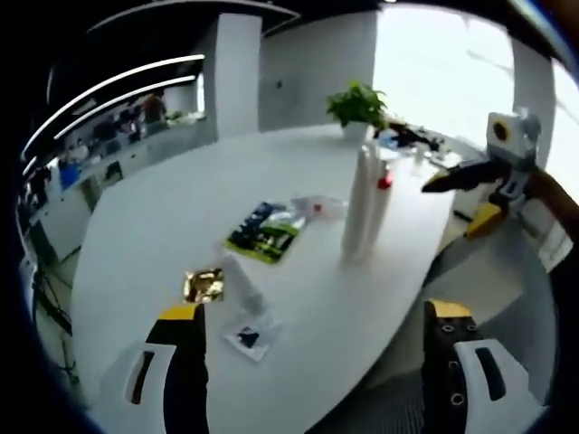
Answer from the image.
Query: Distance of the gold cap at x=216, y=287 from the lens? Answer in a sentence.
Result: Along the camera's viewing axis, the gold cap at x=216, y=287 is 245 mm out.
Query: Distance of the flat sachet at x=250, y=339 from the lens? Answer in a sentence.
Result: Along the camera's viewing axis, the flat sachet at x=250, y=339 is 188 mm out.
Query: Distance of pixel x=220, y=103 from the lens? Answer in a sentence.
Result: Along the camera's viewing axis, pixel x=220, y=103 is 1995 mm out.
Query: Distance of the white tube at x=362, y=208 from the lens? Answer in a sentence.
Result: Along the camera's viewing axis, the white tube at x=362, y=208 is 225 mm out.
